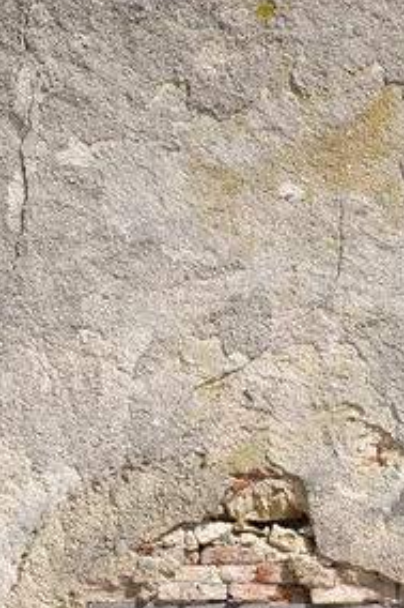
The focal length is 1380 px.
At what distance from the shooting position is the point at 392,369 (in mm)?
4730

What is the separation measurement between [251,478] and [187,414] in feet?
1.04

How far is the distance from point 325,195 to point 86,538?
146cm

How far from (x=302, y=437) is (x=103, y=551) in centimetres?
80

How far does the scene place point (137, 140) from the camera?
4.99m

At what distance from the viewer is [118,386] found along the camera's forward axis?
16.0 feet

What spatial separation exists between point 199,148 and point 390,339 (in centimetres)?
96

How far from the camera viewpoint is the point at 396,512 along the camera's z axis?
4.66 metres

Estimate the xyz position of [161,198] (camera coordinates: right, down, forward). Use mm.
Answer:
(-143, -372, 4949)

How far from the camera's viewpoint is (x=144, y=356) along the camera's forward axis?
4.87 metres

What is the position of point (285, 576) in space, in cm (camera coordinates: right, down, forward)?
(29, 94, 473)

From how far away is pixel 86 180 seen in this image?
4.99 meters

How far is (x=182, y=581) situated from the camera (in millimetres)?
4762

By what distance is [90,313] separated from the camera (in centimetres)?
491

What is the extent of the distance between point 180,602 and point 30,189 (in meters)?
1.56

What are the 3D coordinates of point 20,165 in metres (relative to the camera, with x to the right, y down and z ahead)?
(-0.65, -0.49, 5.03)

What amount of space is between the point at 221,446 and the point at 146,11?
157cm

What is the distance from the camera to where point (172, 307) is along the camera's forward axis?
4.88 m
